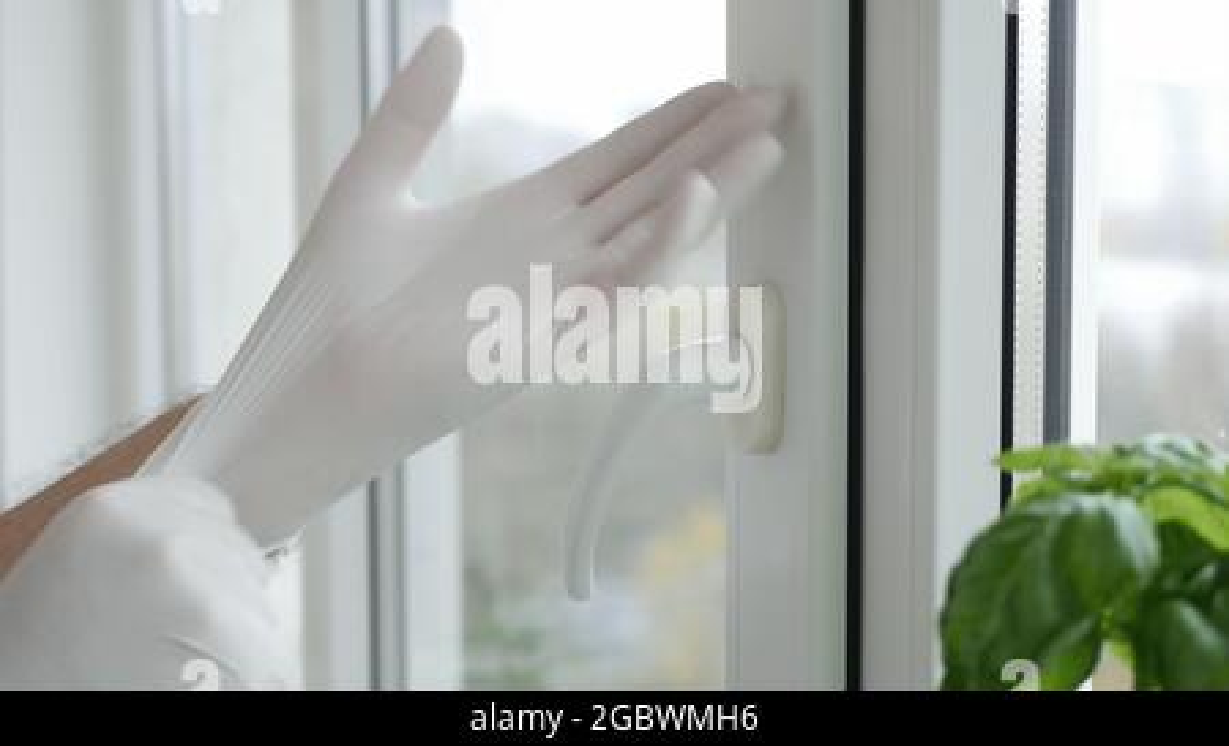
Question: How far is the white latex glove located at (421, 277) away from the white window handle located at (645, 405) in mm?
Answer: 94

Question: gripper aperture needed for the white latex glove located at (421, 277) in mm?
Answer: 91

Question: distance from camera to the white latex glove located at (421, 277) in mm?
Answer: 745

